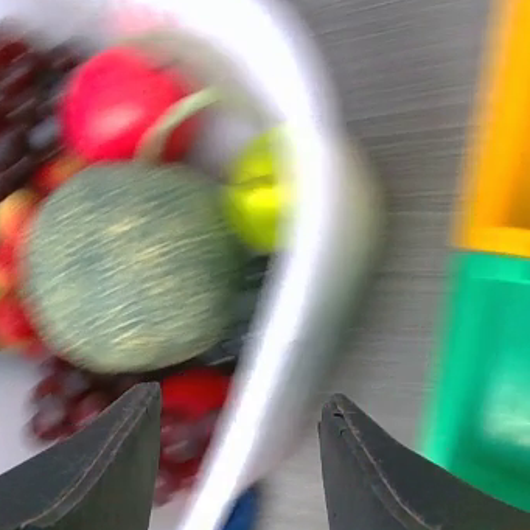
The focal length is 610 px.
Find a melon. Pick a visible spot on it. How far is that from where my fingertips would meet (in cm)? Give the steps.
Where the fingertips would meet: at (237, 399), depth ≈ 14.9 cm
Melon: at (131, 255), depth ≈ 29.2 cm
Forward = object depth - fingertip depth = 29.2 - 14.9 = 14.3 cm
Right of the fingertips ≈ -5.4 cm
Down from the fingertips ≈ -5.1 cm
Distance = sqrt(forward^2 + right^2 + down^2) = sqrt(14.3^2 + (-5.4)^2 + (-5.1)^2) = 16.1 cm
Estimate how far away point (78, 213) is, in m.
0.297
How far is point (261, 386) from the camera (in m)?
0.231
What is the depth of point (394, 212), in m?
0.340
